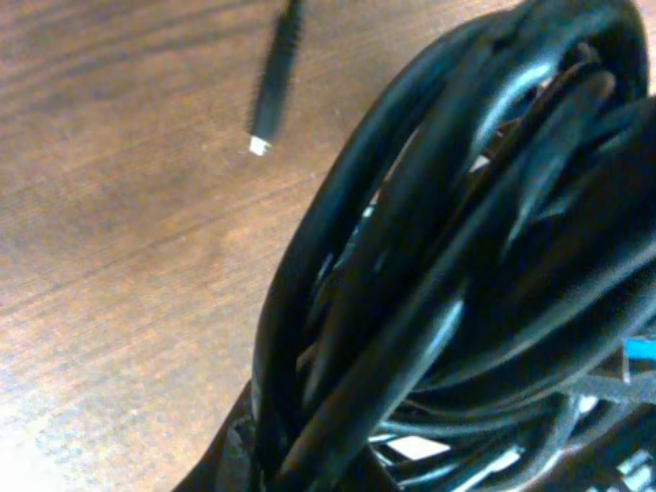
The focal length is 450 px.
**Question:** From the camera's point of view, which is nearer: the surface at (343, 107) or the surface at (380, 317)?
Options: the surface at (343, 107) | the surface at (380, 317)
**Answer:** the surface at (380, 317)

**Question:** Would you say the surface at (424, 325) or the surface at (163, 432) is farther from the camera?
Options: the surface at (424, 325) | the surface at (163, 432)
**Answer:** the surface at (163, 432)

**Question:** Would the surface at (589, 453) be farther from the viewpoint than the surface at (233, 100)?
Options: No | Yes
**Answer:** Yes

